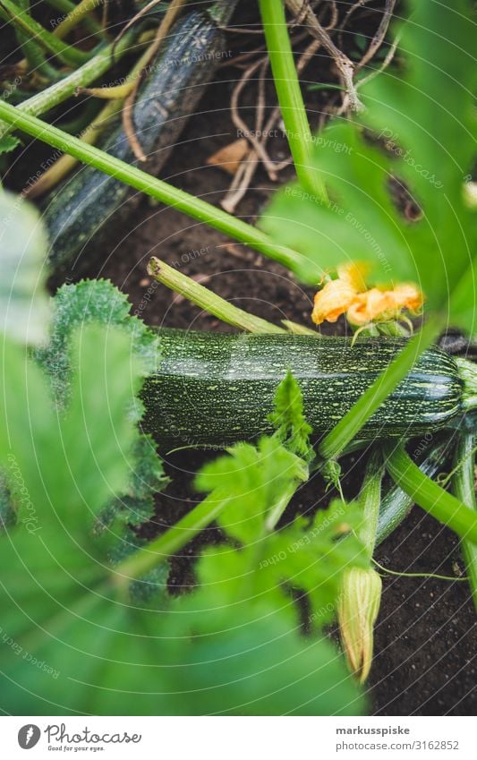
[request] How far away does the blurred leaf at (255, 667) sit from the point where this was shot?
[reply] It's about 0.496 m away.
[request] what's the real distance the small green leaflet at (251, 484) to the green stem at (378, 390)
[reply] Around 0.094 m, point to point.
[request] Is the small green leaflet at (251, 484) less than 0.2 m from the camera? (yes/no)
[reply] no
[request] Roughly how far is the blurred leaf at (255, 667) from the dry brown twig at (263, 140) in the actual scene?
[reply] About 0.437 m apart.
[request] Estimate the true distance between the zucchini at (322, 372) and the spot at pixel (172, 123).
[reply] 0.233 m or so.
